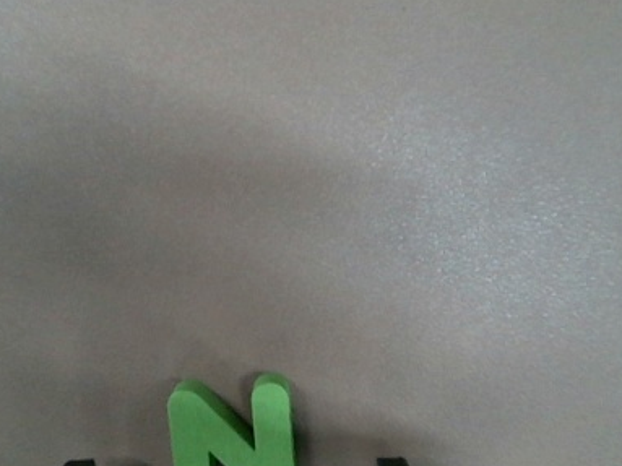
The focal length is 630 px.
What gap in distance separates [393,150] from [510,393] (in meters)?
0.067

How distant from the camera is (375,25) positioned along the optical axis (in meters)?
0.152

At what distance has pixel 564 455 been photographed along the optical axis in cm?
16.0

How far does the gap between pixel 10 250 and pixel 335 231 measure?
8.0 centimetres

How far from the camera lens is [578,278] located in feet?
0.516

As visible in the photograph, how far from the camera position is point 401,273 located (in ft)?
0.510

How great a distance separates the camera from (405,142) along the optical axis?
154mm

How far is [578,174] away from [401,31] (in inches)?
2.17

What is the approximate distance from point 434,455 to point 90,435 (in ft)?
0.286

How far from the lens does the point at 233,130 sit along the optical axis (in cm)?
15.2

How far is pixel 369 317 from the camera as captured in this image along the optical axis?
0.156 meters

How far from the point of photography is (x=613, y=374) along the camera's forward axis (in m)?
0.159

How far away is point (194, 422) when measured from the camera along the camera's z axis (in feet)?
0.486

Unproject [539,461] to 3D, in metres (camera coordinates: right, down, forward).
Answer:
(0.058, 0.058, 0.159)

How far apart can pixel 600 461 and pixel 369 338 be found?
6.7 centimetres

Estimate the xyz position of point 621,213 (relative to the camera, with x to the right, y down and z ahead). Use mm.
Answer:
(76, -5, 157)

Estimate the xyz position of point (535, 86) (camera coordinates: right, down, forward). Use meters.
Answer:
(0.054, -0.035, 0.154)

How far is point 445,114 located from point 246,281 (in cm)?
6.3
